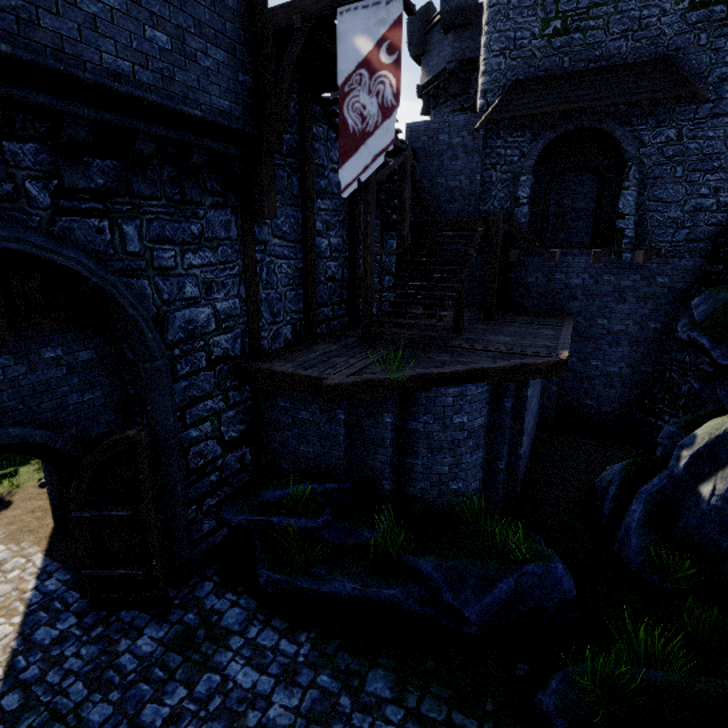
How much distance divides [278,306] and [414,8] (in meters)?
6.06

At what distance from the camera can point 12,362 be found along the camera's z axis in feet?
19.8

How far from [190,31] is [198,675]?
9.86 metres

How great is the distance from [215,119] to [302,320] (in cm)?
504

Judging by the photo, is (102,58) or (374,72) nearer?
(102,58)

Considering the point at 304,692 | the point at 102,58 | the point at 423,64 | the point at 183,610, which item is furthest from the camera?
the point at 423,64

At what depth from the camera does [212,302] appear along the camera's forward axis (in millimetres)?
8137

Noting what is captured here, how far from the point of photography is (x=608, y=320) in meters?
15.1

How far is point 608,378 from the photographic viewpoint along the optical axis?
15.6 metres

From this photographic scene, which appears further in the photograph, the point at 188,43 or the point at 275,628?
the point at 275,628

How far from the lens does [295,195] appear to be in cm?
999

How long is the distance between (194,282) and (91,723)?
6783mm

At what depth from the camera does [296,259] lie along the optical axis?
1037 cm

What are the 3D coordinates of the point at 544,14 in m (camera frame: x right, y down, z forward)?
(5.81, -11.37, 13.87)

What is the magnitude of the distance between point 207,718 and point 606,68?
18.7m

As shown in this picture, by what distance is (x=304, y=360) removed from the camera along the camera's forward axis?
30.2 ft

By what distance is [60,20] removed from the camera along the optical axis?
15.7ft

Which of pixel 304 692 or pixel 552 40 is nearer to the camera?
pixel 304 692

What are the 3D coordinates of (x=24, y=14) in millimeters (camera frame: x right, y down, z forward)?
(-3756, -3870, 4473)

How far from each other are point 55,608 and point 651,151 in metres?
19.3

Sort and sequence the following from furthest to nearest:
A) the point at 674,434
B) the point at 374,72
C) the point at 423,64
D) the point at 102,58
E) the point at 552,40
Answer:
the point at 423,64, the point at 552,40, the point at 674,434, the point at 374,72, the point at 102,58

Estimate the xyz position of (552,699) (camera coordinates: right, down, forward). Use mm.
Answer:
(2355, 4210, 5566)

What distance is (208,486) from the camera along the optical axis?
28.5ft
